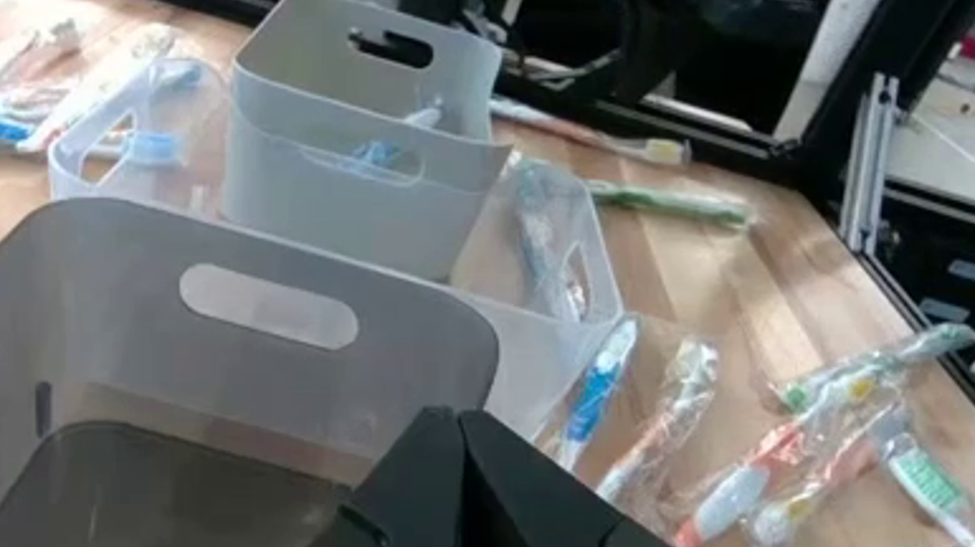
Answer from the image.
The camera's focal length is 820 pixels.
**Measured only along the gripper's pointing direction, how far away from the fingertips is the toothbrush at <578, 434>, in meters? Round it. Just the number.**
0.22

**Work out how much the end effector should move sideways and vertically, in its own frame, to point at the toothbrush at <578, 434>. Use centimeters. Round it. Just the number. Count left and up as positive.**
(-8, -11)

